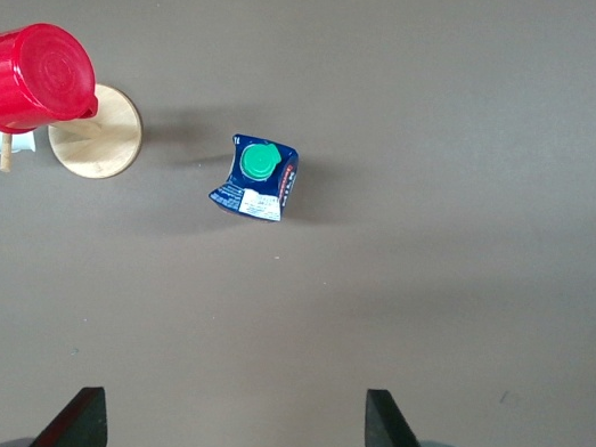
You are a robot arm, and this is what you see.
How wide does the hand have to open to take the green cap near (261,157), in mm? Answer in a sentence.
The physical width of the green cap near (261,157) comes out to 35 mm.

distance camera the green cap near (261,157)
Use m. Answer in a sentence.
From the lens, the green cap near (261,157) is about 0.405 m away.

